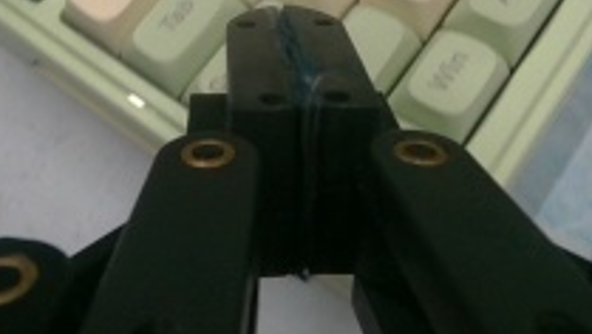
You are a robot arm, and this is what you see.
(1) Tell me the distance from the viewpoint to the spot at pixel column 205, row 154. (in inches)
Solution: 3.2 in
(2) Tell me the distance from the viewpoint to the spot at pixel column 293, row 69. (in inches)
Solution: 3.8 in
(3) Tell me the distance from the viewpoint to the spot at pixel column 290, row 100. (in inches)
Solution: 3.5 in
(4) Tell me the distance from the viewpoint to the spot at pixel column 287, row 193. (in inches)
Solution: 3.5 in
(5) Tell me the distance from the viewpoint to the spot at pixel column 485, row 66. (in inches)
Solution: 5.0 in
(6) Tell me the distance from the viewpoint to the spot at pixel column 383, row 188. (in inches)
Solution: 3.0 in
